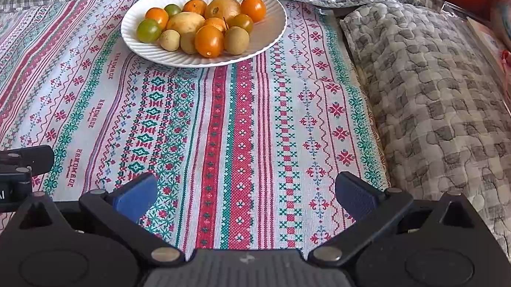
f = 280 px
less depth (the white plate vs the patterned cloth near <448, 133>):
The patterned cloth.
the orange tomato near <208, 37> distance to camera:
11.1 in.
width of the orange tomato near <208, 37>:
1.2 in.
